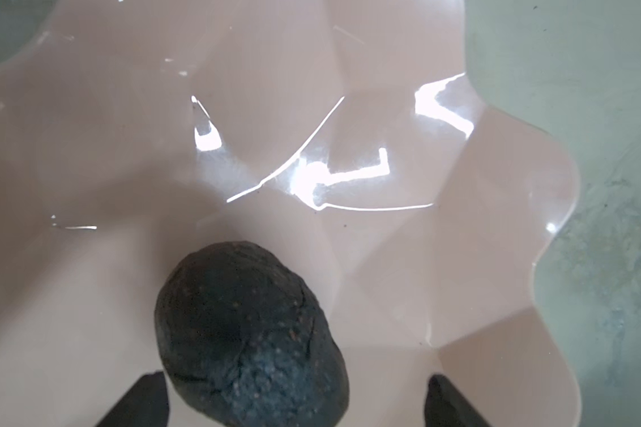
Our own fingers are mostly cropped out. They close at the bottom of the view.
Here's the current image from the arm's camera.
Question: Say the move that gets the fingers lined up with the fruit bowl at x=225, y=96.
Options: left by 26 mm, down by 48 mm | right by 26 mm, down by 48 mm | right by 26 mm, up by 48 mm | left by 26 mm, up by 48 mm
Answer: left by 26 mm, up by 48 mm

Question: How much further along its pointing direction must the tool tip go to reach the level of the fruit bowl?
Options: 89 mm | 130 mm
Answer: 89 mm

